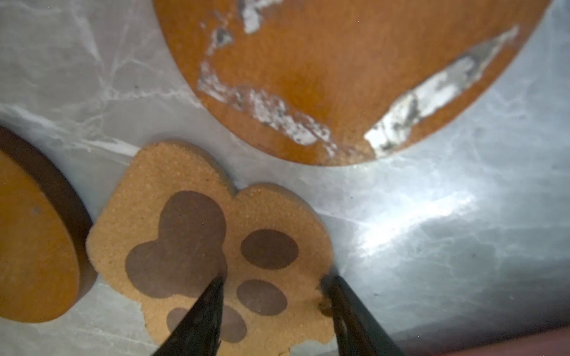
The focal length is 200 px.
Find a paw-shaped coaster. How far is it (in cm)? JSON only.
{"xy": [179, 230], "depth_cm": 8.7}
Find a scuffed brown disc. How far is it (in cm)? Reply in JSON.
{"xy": [48, 275], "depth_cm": 10.1}
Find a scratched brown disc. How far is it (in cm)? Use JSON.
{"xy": [301, 72], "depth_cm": 6.1}
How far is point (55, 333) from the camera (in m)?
0.136
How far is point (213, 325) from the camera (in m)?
0.079
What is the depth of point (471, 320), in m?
0.093
